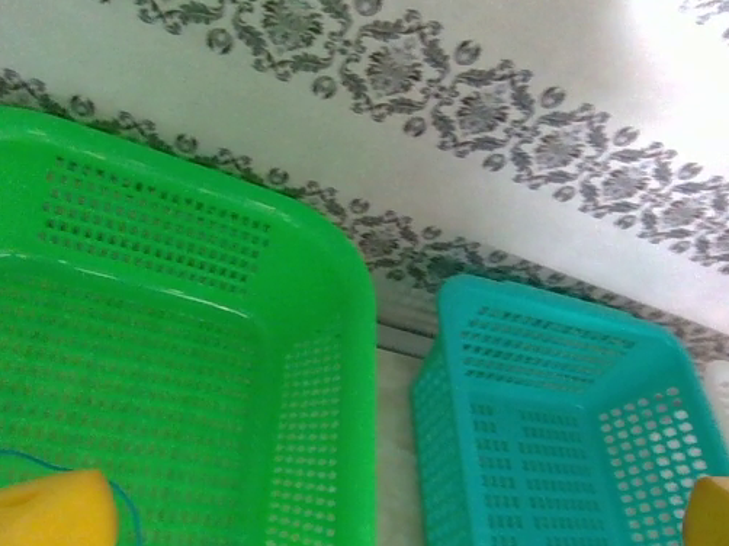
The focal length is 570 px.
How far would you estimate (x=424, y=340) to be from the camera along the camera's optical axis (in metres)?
0.502

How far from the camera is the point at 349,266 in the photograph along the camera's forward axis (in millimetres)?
370

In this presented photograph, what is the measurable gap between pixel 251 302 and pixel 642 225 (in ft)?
0.952

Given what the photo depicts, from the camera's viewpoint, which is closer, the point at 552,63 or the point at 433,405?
the point at 552,63

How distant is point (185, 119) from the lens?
349 millimetres

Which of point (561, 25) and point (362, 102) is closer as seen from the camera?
point (561, 25)

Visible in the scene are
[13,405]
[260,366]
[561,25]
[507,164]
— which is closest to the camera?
[561,25]

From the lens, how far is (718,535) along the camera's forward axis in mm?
82

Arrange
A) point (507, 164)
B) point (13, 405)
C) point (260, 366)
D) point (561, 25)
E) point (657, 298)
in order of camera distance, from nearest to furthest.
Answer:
point (561, 25) → point (13, 405) → point (507, 164) → point (260, 366) → point (657, 298)

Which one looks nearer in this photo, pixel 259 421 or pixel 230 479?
pixel 230 479

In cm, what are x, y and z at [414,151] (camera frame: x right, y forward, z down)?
(3.2, 36.4, -7.6)

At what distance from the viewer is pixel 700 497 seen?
0.087m

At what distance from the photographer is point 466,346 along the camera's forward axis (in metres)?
0.445

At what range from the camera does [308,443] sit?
0.336m

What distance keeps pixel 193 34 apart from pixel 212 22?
0.51 inches

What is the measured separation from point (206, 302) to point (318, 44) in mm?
194

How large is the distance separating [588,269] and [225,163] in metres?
0.289

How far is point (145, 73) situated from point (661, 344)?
44.0 centimetres

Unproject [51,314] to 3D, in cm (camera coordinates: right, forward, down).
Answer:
(-19.3, 36.1, 2.6)

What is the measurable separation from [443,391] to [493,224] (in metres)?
0.127

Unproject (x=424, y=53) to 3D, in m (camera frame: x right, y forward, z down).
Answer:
(0.033, 0.310, -0.118)

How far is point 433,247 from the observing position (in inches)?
17.20

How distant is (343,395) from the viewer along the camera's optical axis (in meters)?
0.324
